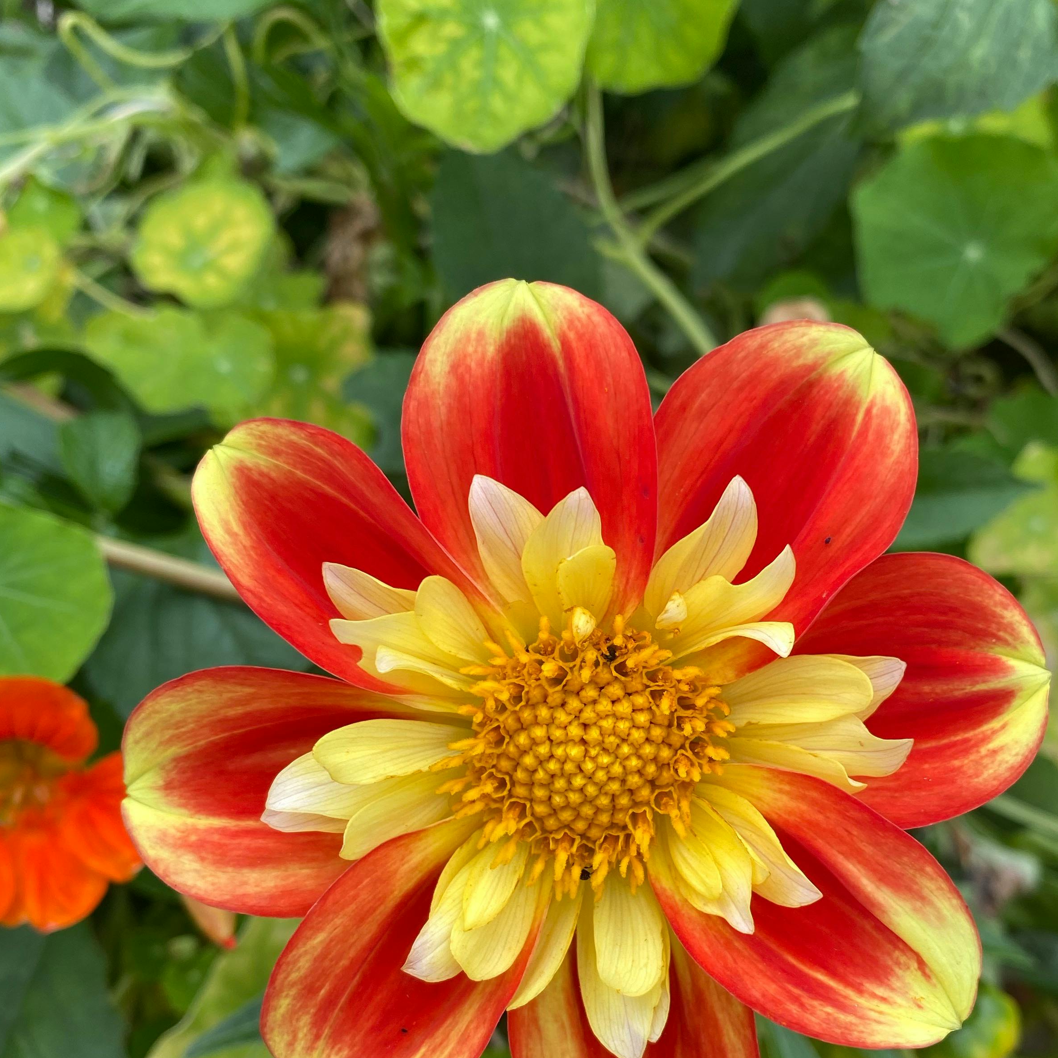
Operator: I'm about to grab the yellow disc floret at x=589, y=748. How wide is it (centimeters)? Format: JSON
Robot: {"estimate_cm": 2.7}
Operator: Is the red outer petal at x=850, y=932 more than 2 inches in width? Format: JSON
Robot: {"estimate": false}
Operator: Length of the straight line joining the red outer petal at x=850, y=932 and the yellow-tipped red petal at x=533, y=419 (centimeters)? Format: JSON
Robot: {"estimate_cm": 6.2}
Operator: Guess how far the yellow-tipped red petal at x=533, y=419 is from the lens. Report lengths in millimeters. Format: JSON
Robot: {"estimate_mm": 150}
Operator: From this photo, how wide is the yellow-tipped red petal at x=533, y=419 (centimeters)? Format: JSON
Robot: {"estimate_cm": 2.7}
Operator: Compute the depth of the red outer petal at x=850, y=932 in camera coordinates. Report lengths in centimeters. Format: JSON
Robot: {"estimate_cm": 15.0}
